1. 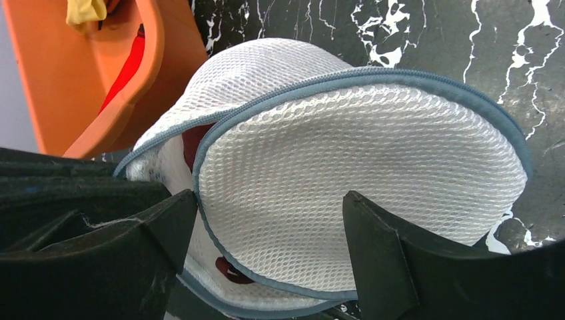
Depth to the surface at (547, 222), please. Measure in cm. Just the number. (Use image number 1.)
19.9
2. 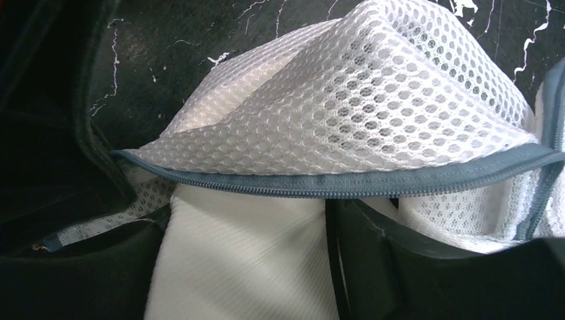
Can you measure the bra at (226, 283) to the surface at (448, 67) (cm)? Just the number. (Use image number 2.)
11.1
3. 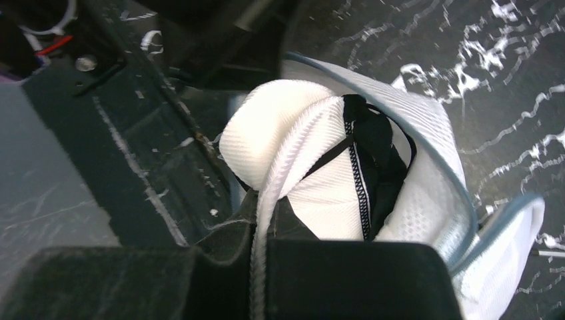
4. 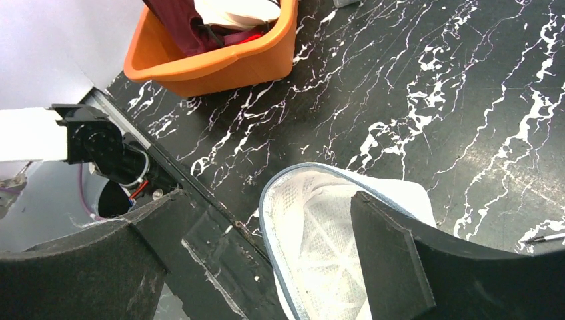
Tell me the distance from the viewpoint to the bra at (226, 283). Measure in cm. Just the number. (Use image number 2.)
11.0
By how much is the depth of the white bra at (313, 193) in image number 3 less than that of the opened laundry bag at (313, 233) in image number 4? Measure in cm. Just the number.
17.1
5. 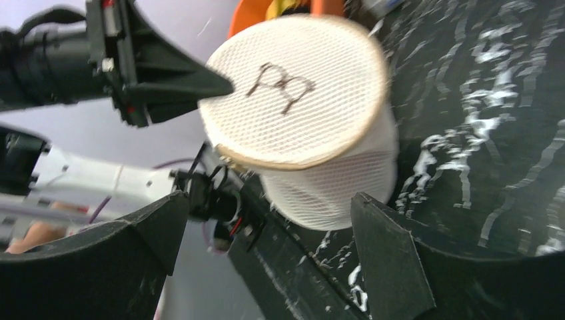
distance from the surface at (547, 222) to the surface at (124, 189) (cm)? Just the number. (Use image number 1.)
26.3
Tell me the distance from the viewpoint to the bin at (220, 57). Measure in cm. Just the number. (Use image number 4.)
36.8
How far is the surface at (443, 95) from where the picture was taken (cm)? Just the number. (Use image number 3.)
28.0
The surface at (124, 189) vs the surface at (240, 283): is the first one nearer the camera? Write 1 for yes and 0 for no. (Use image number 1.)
1
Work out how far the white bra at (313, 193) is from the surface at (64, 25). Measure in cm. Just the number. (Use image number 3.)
34.7
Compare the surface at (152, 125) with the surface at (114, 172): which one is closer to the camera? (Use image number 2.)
surface at (114, 172)
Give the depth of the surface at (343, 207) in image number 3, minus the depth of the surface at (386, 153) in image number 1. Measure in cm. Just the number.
3.4
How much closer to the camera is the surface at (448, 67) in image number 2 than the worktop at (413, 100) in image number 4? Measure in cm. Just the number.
26.8
